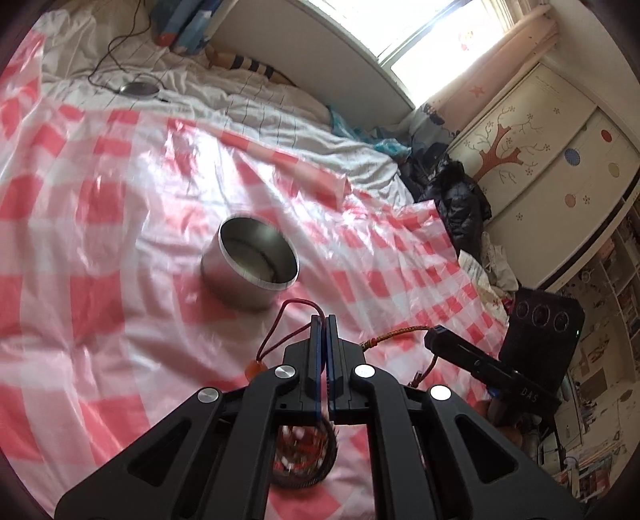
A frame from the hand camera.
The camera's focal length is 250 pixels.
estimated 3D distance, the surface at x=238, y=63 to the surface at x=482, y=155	1.665 m
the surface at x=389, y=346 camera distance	0.369 m
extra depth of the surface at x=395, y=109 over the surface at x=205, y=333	0.990 m
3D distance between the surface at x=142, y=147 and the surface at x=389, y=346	0.486 m
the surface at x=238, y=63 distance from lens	0.671 m
